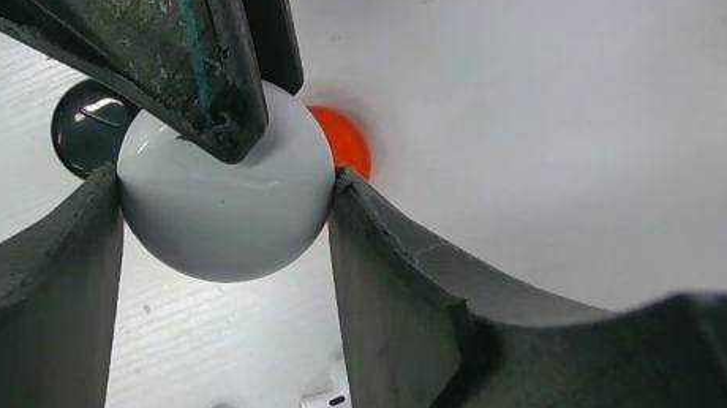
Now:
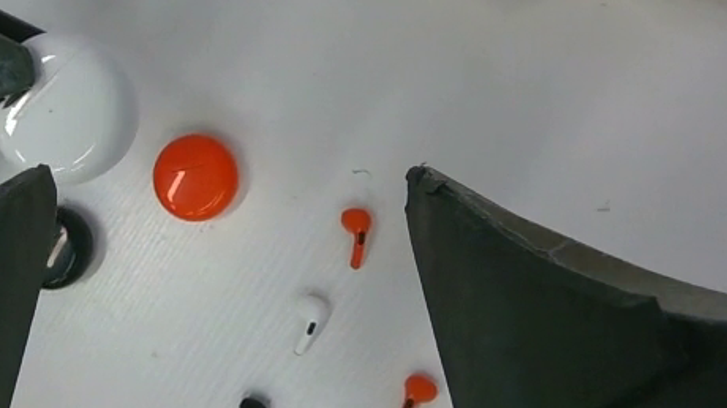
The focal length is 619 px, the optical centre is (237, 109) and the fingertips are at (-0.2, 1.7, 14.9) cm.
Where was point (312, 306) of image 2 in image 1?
[344, 374]
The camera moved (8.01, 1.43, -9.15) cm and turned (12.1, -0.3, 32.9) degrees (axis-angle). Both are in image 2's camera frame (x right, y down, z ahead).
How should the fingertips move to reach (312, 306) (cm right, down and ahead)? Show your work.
In image 1: (344, 374)
Lens distortion: small
With the camera's turn undone = (344, 374) rotated by (-12.1, 0.3, -32.9) degrees = (539, 420)
Shift in x = 539 - 312 = 227 px
Pixels from centre = 539 - 237 = 302 px
Depth = (focal length * move right - pixels from centre * move ahead) / shift = (619 * 8.01 - 302 * (-9.15)) / 227 = (4958.19 - (-2763.3)) / 227 = 7721.49 / 227 = 34.0 cm
Right of the camera = (x - centre x) * depth / focal length = (312 - 237) * 34.0 / 619 = 4.1 cm
Down from the camera = (y - centre y) * depth / focal length = (306 - 109) * 34.0 / 619 = 10.8 cm
Offset = (right, down, depth) - fingertips = (4.1, 10.8, 34.0) - (-0.2, 1.7, 14.9) = (4.3, 9.1, 19.1) cm
If I closed now, would that point be between the fingertips? no
